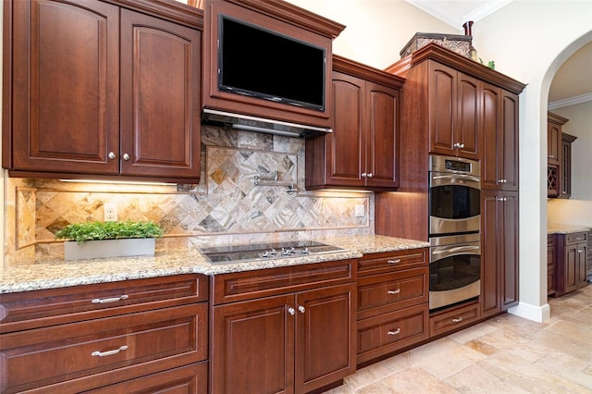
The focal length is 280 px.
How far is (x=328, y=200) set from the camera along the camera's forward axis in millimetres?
2699

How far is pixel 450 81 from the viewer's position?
8.36 feet

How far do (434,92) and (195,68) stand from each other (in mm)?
1971

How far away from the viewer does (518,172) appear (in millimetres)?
3139

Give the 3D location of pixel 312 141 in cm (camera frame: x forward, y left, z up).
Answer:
(246, -14, 49)

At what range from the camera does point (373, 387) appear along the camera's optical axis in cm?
192

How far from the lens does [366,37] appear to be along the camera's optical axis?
298 centimetres

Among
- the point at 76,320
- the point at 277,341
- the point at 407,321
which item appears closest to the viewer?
the point at 76,320

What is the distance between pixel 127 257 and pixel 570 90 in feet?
22.6

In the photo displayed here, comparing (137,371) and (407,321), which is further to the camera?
(407,321)

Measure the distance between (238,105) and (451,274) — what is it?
2.33 meters

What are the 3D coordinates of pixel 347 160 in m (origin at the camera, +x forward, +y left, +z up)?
(2.36, -0.44, 0.31)

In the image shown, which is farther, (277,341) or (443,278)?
(443,278)

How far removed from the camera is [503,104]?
2994 mm

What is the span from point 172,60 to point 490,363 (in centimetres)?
319

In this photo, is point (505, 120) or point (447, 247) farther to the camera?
point (505, 120)

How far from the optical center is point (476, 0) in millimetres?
3338

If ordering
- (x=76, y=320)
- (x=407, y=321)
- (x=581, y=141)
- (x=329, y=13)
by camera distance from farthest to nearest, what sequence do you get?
(x=581, y=141) > (x=329, y=13) > (x=407, y=321) > (x=76, y=320)

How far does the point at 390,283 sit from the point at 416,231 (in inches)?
23.1

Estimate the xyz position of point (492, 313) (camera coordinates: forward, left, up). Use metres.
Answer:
(2.88, -2.05, -1.22)

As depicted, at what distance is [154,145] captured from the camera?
1662 millimetres

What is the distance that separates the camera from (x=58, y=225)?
1688 millimetres

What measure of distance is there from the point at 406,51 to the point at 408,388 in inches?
119
